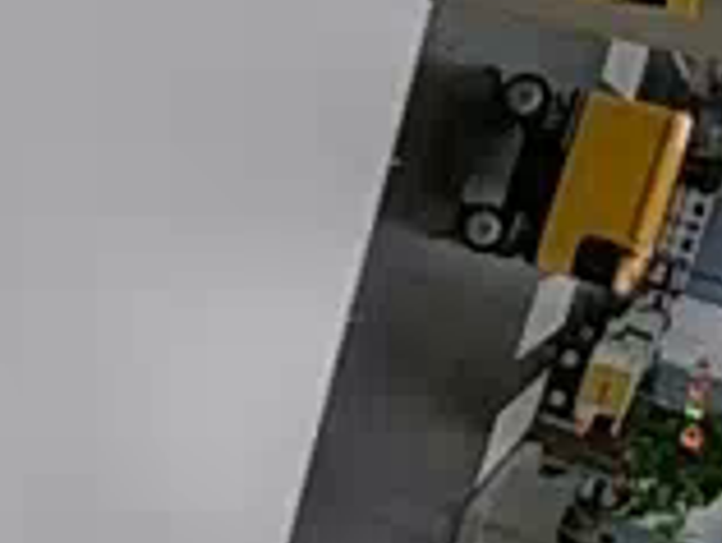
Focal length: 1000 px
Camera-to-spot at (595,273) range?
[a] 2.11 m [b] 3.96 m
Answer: [b]
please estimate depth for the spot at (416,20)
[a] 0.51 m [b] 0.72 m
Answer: [a]
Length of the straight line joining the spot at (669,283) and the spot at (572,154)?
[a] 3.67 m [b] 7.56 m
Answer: [b]
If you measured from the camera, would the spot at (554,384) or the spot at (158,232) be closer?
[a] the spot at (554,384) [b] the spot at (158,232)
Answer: [b]
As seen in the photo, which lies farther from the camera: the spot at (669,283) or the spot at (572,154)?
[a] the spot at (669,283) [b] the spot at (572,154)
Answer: [a]
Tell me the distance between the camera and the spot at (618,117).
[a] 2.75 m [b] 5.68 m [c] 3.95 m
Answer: [c]
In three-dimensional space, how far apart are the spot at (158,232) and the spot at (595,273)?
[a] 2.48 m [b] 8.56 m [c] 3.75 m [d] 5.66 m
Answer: [c]
